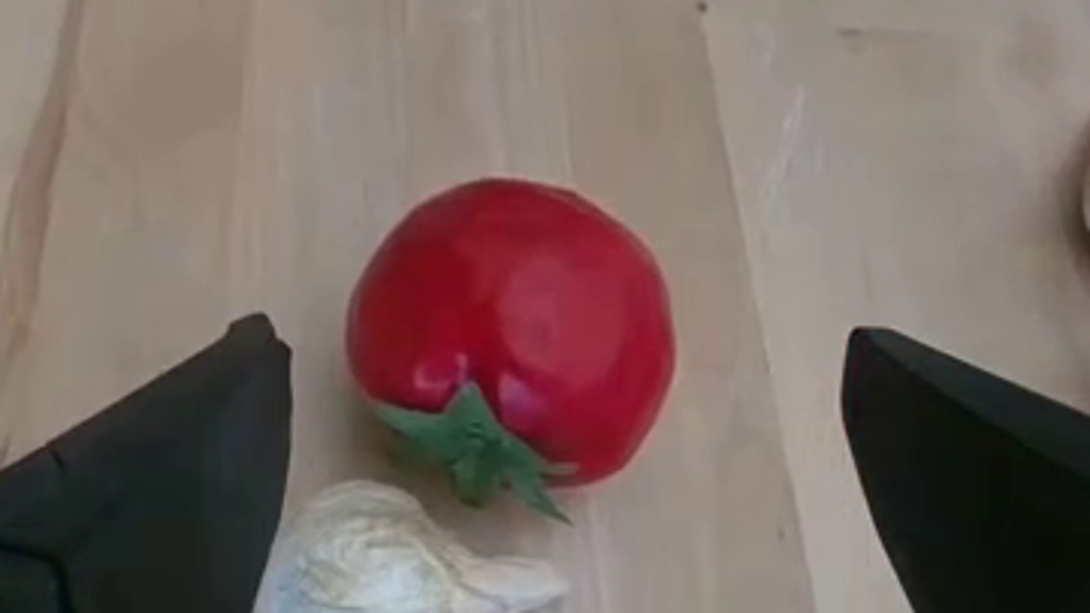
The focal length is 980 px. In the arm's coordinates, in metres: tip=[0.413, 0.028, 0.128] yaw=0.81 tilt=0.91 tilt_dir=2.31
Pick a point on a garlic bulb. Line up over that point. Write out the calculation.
Garlic bulb: pixel (375, 593)
Going straight down, the gripper lands at: (489, 569)
Offset right in the image: about -0.023 m
Offset up in the image: about -0.009 m
Image right, in the arm's axes = (cos(yaw), sin(yaw)) = (cos(0.81), sin(0.81)) = (0.689, 0.724)
Image up, in the arm's axes = (-sin(yaw), cos(yaw)) = (-0.724, 0.689)
Move = offset right * image right + offset up * image up = -0.023 * (0.689, 0.724) + (-0.009) * (-0.724, 0.689) = (-0.009, -0.023) m
New position = tip + move = (0.413, 0.028) + (-0.009, -0.023) = (0.404, 0.005) m
Distance to move = sqrt((-0.009)^2 + (-0.023)^2) = 0.025 m
Lined up before moving (within 0.02 m)? 0.025 >= 0.02, so no
